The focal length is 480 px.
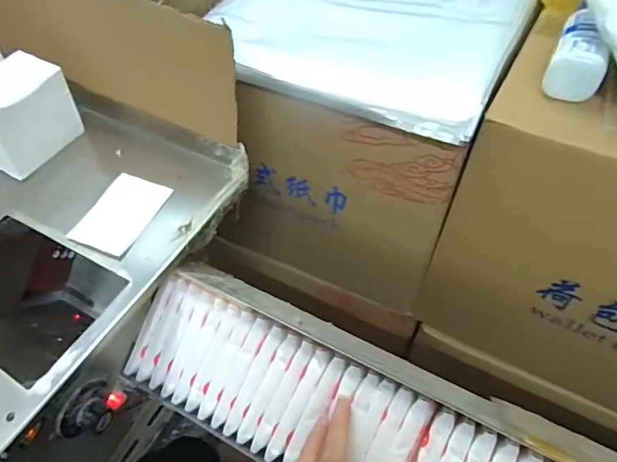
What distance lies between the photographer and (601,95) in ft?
1.60

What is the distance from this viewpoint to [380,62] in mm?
570

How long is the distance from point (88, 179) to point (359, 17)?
0.39 m

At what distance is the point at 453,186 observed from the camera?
1.883ft

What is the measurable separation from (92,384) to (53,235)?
15.4cm

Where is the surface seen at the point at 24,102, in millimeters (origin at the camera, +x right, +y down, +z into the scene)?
(-294, -131, 476)

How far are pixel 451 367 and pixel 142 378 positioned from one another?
50.6cm

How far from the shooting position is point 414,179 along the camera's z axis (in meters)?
0.57

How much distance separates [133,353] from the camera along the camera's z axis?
0.48 m

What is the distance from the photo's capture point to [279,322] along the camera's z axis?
0.44 metres

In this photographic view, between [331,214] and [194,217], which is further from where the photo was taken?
[331,214]

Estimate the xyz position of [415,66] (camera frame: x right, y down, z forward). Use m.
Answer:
(0.112, -0.177, 0.554)

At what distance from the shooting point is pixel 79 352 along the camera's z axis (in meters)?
0.39

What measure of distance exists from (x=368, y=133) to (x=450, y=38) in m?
0.13

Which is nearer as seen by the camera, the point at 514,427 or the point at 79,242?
the point at 514,427

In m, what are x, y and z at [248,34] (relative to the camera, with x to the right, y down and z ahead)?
(-0.076, -0.232, 0.589)

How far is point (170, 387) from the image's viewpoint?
1.528 feet

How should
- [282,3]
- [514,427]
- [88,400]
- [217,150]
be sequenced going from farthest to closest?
[282,3] → [217,150] → [88,400] → [514,427]

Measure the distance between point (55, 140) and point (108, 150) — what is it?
0.194ft

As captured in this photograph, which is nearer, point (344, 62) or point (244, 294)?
point (244, 294)

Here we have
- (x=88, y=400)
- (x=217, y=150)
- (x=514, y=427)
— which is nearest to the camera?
(x=514, y=427)

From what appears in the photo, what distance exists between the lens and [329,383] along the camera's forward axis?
0.43 meters

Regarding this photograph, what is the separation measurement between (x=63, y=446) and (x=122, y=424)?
121 millimetres
